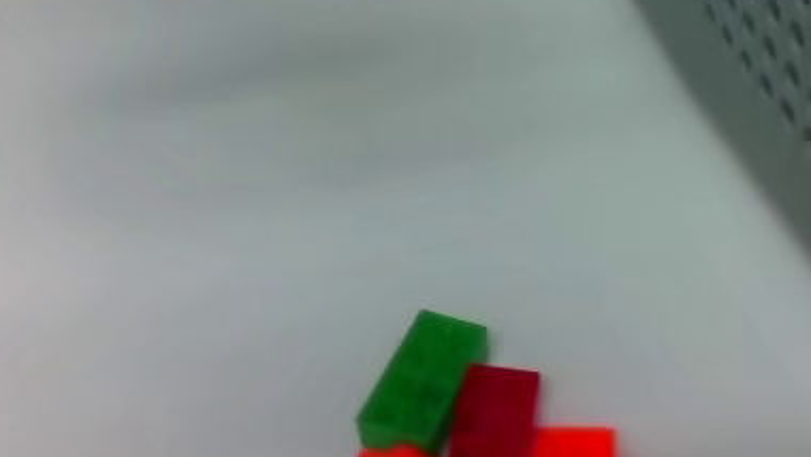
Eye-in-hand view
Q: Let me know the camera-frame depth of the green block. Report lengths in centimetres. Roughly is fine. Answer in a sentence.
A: I'd estimate 26 cm.
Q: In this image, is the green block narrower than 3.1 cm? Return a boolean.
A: true
